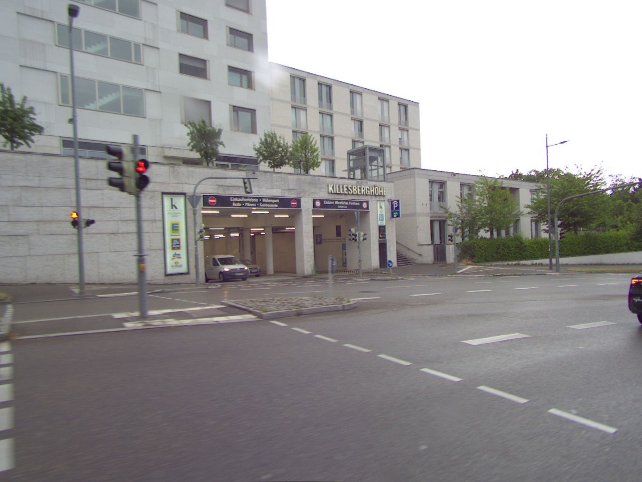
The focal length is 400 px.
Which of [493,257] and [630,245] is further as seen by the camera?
[630,245]

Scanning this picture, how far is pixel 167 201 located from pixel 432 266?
20.8 metres

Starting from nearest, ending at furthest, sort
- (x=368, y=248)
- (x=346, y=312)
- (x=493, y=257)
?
(x=346, y=312), (x=368, y=248), (x=493, y=257)

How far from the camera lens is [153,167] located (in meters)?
21.9

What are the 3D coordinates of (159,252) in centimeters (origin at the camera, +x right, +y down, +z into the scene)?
(-915, 65, 2202)

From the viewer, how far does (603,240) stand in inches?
1646

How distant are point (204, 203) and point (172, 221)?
229 centimetres

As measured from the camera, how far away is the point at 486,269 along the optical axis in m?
29.7

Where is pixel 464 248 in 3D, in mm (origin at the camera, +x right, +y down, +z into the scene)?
(12152, 568, 34137)

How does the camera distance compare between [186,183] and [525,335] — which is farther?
[186,183]

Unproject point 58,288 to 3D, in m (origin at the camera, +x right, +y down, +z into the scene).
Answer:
(-11.22, 1.95, 16.37)

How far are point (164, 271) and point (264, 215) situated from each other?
37.8 feet

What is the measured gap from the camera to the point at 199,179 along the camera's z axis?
20526 mm

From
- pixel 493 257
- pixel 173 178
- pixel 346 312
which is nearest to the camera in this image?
pixel 346 312

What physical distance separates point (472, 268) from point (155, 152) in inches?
962

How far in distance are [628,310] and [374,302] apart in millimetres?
5341

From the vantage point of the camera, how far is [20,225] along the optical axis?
17.9 m

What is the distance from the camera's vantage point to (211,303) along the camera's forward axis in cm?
1023

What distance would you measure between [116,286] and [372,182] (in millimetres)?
21741

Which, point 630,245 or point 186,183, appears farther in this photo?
point 630,245

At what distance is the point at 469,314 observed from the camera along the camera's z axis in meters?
8.93

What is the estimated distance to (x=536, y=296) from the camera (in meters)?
12.9

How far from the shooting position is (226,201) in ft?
80.9
